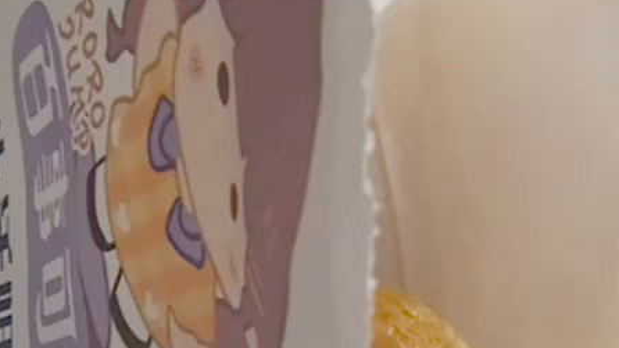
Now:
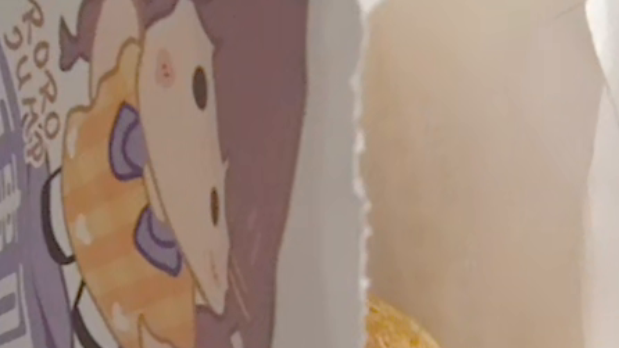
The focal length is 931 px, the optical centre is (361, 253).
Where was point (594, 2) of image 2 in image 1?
out of view
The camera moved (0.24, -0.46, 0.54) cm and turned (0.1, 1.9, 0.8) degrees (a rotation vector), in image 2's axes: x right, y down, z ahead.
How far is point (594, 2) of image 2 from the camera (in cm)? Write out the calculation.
In image 1: out of view, so can't triangulate
Estimated depth ≈ 22.1 cm
